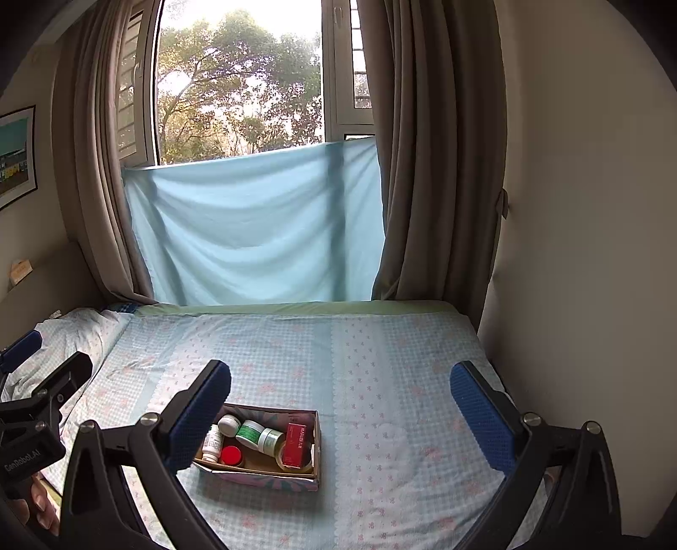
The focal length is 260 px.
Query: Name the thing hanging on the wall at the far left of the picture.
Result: A framed picture
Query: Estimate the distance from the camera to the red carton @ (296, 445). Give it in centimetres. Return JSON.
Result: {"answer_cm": 49.1}
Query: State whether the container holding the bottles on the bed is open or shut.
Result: It is open at the top.
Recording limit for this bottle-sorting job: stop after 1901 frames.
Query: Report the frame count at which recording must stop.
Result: Recording must stop after 1901 frames.
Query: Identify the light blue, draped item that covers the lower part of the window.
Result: It is a piece of fabric hung like a curtain.
